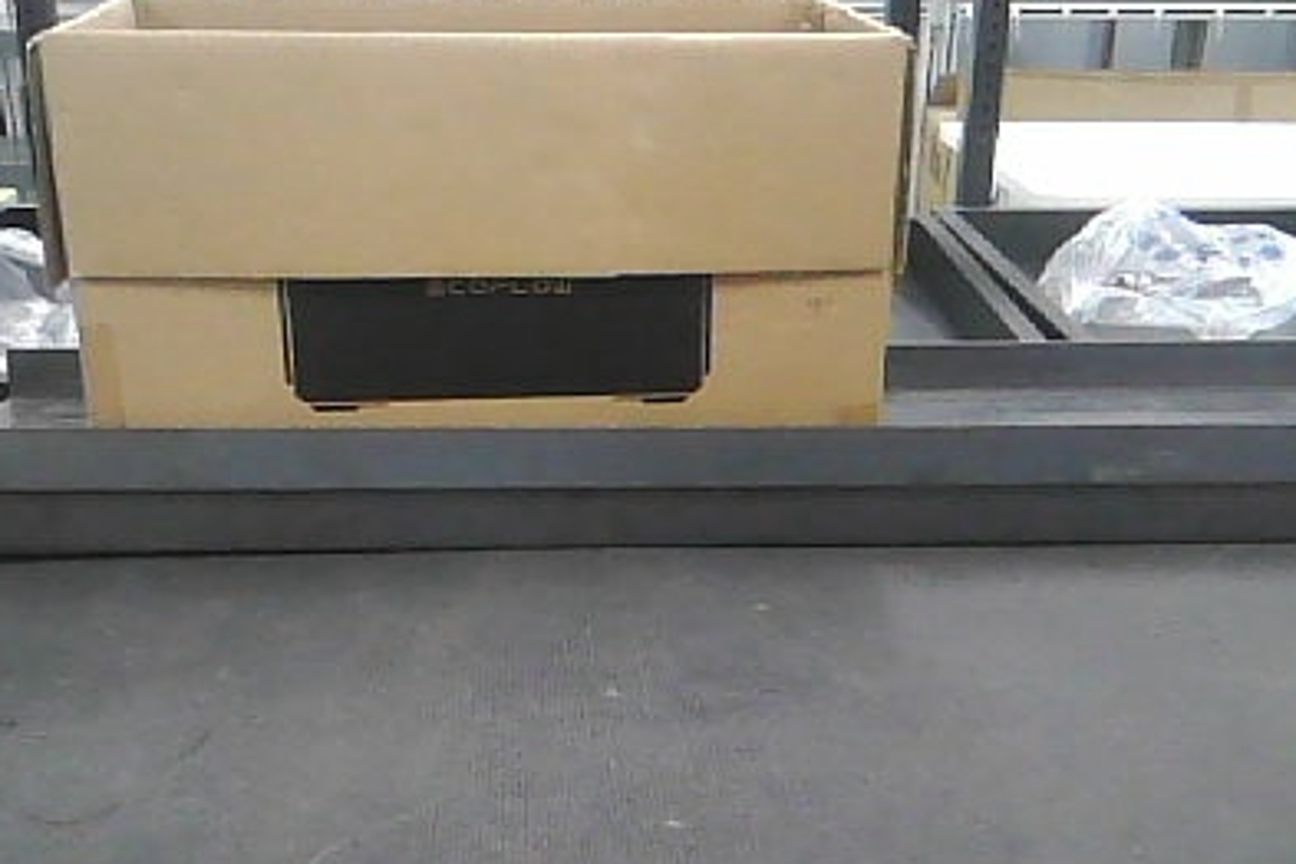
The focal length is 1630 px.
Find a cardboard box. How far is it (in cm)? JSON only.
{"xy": [562, 189], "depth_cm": 87.5}
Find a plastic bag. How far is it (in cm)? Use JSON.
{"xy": [1139, 265], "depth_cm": 166.2}
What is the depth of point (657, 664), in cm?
81.4
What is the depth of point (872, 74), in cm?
88.2
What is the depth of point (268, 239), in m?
0.865
